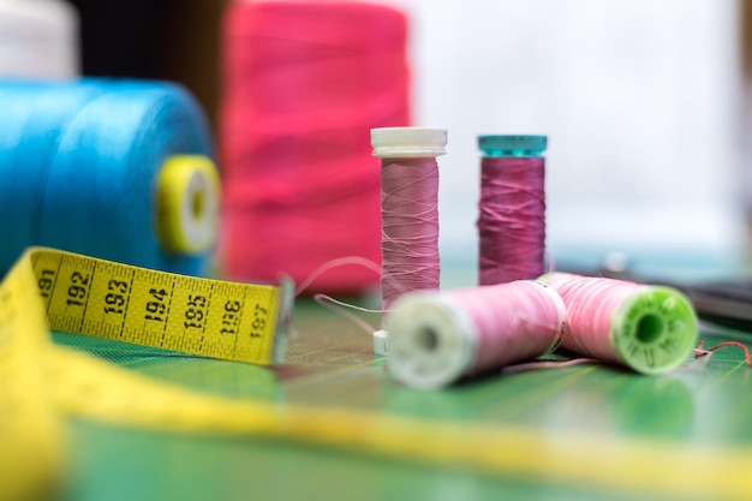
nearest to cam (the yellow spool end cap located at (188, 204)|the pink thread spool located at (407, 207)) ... pink thread spool
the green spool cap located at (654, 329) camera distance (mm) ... 338
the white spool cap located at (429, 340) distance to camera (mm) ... 319
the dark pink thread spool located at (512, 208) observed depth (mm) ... 381
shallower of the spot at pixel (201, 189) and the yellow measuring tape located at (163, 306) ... yellow measuring tape located at (163, 306)
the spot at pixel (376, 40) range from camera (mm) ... 492
